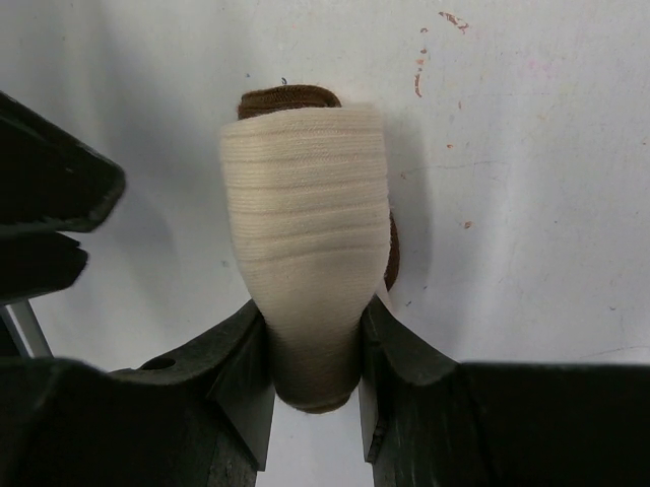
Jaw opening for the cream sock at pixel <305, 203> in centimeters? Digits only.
4.3
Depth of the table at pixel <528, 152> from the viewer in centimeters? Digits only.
12.0
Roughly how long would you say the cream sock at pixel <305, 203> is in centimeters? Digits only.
9.4
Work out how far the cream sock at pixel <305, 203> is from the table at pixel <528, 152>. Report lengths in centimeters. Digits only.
7.2
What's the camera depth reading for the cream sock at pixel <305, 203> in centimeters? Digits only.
9.7
